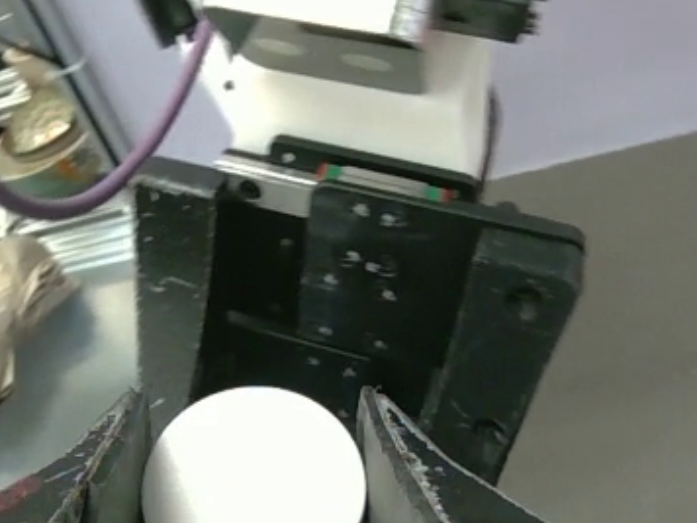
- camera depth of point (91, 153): 37 in
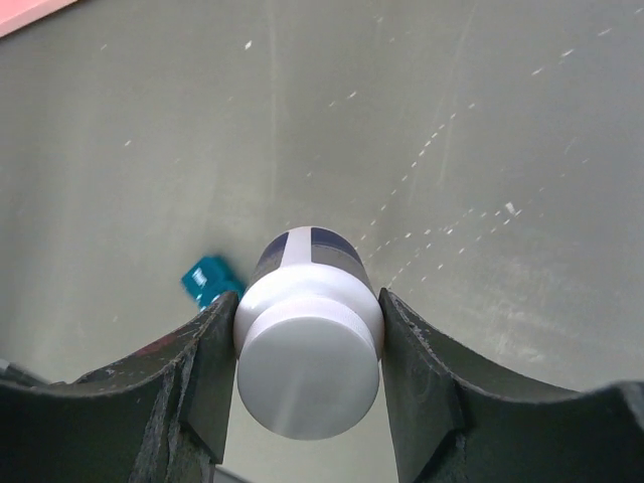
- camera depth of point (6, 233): 18 in
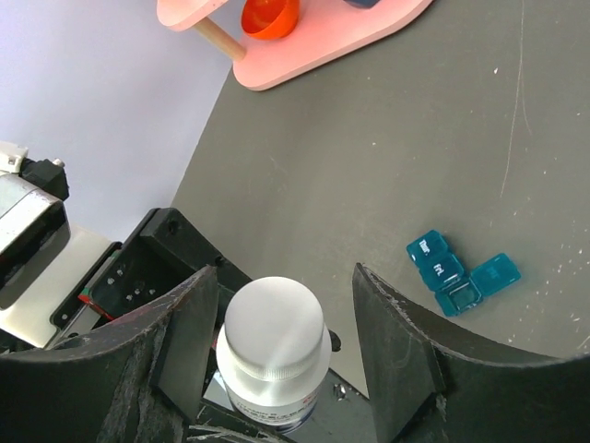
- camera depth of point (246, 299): 6 in
